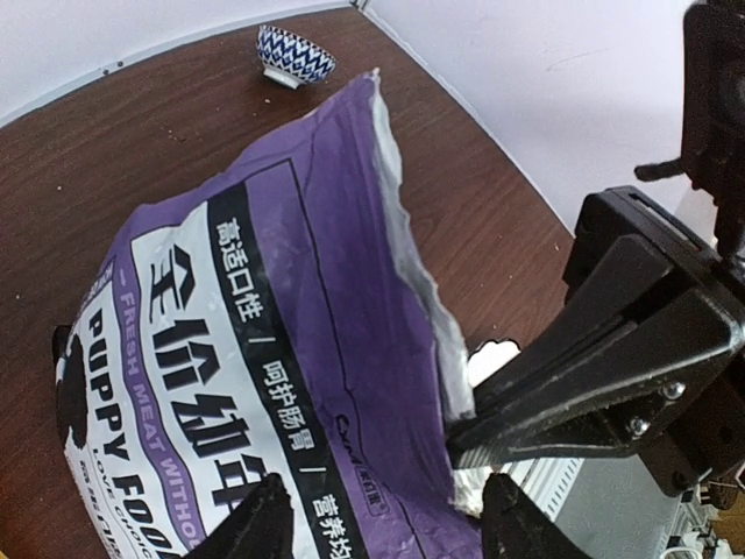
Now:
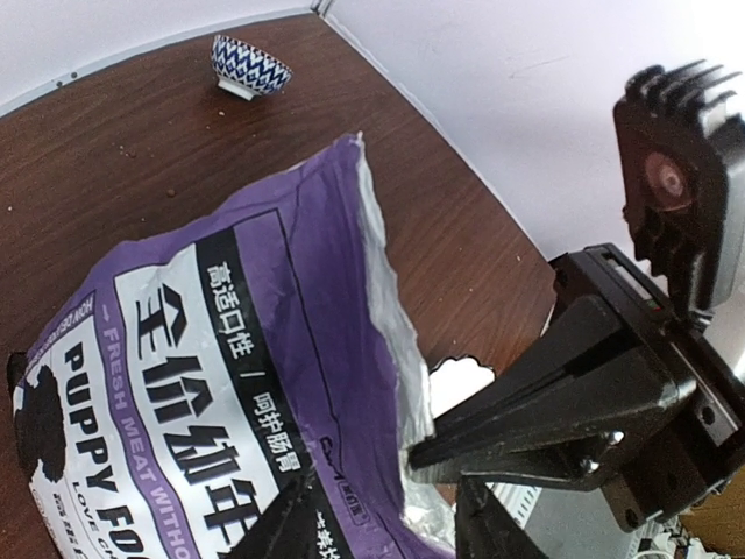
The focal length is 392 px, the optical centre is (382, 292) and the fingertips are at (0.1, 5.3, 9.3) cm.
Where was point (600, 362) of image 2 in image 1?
[659, 306]
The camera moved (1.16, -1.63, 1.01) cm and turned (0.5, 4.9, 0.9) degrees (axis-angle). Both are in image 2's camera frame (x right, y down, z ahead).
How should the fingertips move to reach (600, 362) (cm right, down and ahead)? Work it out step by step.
Match in image 1: (659, 306)
Lens distortion: too large to triangulate
Depth by eye ≈ 10.9 cm
Right of the camera ≈ 6.8 cm
Down from the camera ≈ 2.2 cm
Offset = (right, down, depth) - fingertips = (6.8, 2.2, 10.9) - (0.1, 5.3, 9.3) = (6.7, -3.1, 1.6) cm
Would closing now pinch that exact spot? no
